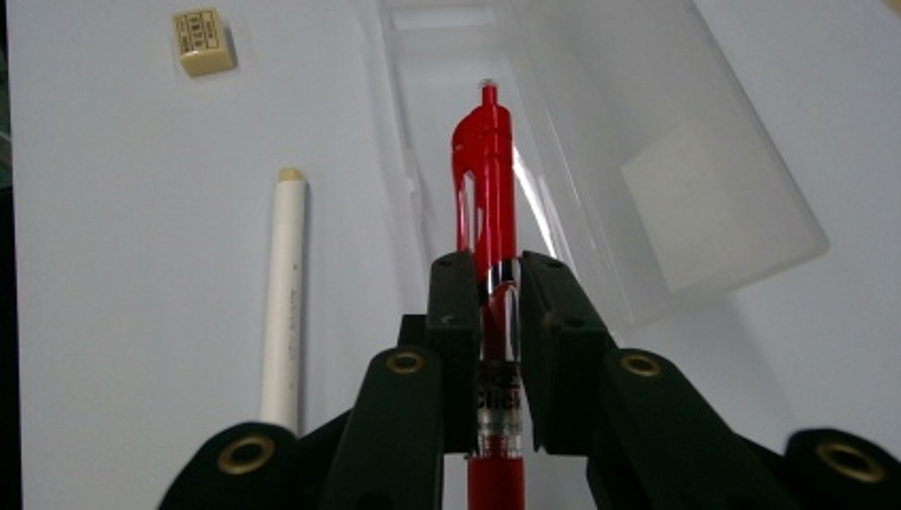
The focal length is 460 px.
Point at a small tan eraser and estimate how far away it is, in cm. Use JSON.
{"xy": [202, 41], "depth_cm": 23.1}
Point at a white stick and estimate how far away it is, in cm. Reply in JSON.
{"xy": [285, 296], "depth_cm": 18.4}
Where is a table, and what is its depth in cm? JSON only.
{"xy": [107, 264], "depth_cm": 19.4}
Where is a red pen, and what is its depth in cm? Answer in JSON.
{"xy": [489, 213], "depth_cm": 10.4}
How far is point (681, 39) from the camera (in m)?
0.162
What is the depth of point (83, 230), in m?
0.200
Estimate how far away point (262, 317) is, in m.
0.189
